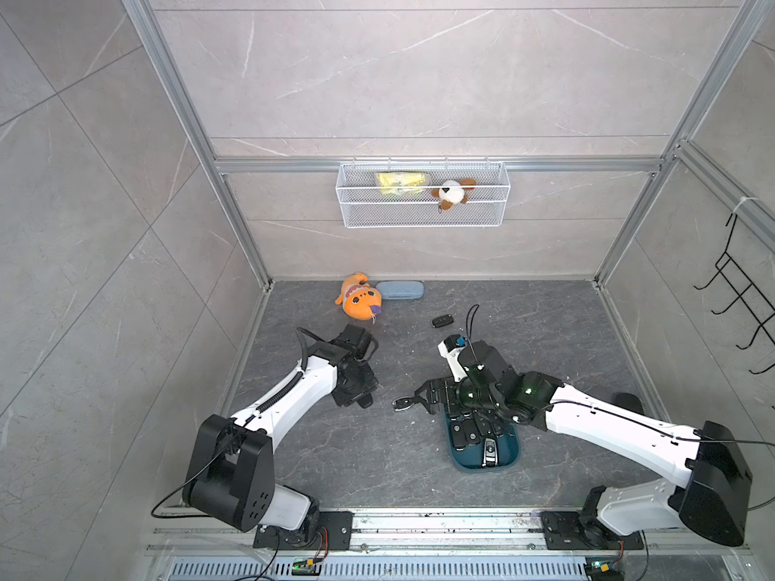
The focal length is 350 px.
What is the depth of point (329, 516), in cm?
76.8
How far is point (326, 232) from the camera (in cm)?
113.0
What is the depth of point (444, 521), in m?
0.770
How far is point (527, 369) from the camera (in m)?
1.011
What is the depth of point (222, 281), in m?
1.016
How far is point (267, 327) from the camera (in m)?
1.111
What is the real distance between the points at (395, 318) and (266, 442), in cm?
71.5
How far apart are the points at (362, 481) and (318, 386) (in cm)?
37.4
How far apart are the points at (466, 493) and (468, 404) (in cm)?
27.7
